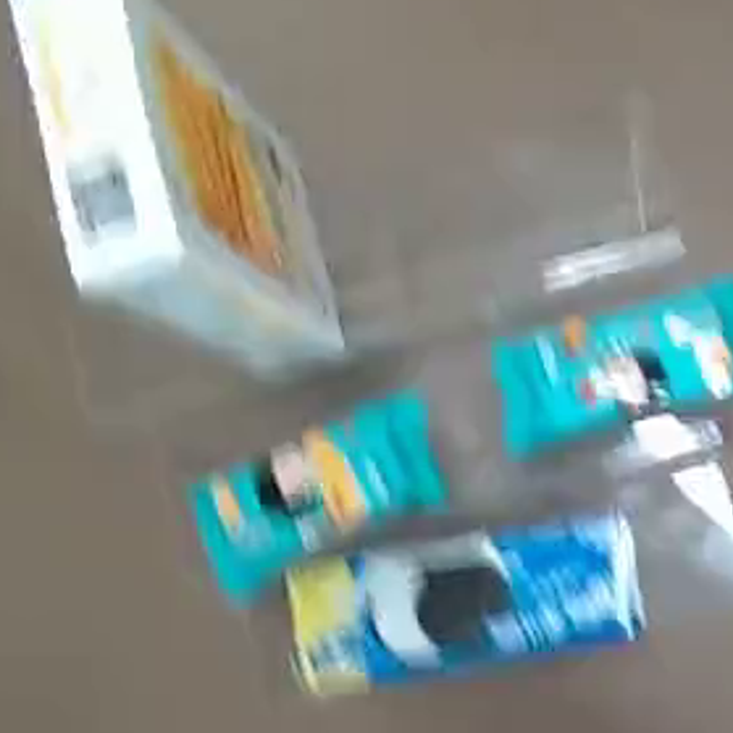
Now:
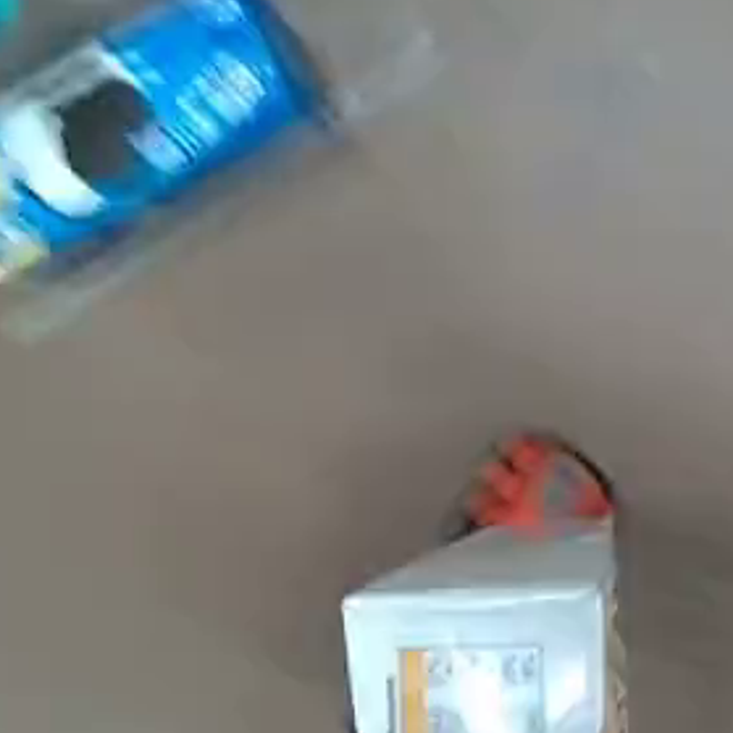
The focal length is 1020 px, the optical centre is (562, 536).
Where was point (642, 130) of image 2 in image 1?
out of view
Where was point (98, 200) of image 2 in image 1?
[435, 659]
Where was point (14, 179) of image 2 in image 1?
[364, 617]
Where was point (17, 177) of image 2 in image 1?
[367, 616]
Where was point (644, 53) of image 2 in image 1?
out of view
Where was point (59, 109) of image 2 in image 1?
[428, 574]
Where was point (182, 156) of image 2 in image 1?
[524, 642]
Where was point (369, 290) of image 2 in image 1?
out of view
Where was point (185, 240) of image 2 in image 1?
[458, 675]
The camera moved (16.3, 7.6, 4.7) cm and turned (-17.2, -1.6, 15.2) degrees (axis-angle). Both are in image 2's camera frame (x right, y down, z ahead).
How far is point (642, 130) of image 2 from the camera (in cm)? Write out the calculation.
Match in image 1: out of view, so can't triangulate
Depth ≈ 51.9 cm
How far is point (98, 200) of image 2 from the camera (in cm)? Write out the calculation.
Match in image 1: (435, 659)
Lens distortion: small
With the camera's turn undone = (435, 659) rotated by (17.2, 1.6, -15.2) degrees = (459, 379)
Parallax in x = 459 − 98 = 361 px
Pixels from centre = 459 − 562 = -103 px
Depth = (focal length × move right − pixels from centre × move ahead) ÷ parallax = (1020 × 16.3 − (-103) × 4.7) ÷ 361 = (16626 − (-484.1)) ÷ 361 = 17110.1 ÷ 361 = 47.4 cm
